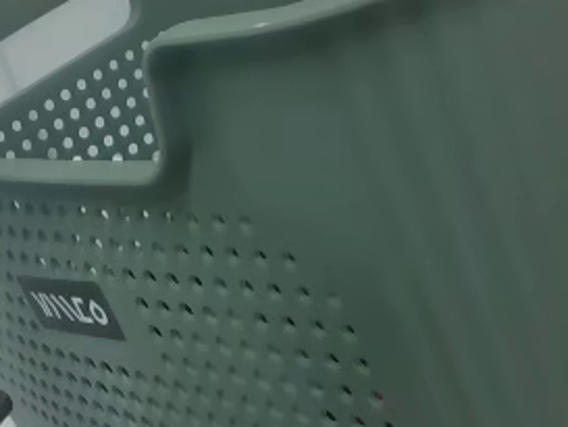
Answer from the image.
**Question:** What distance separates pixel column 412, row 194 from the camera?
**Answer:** 11.0 inches

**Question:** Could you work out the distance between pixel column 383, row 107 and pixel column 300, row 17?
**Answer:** 1.0 inches

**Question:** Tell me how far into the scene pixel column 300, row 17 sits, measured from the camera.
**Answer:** 10.3 inches

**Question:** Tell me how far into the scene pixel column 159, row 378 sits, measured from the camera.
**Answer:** 15.5 inches

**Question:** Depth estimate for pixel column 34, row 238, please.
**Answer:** 15.5 inches

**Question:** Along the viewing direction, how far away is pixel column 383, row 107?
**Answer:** 10.6 inches

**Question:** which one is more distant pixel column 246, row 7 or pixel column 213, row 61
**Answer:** pixel column 246, row 7

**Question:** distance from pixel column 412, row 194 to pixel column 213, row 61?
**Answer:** 2.1 inches

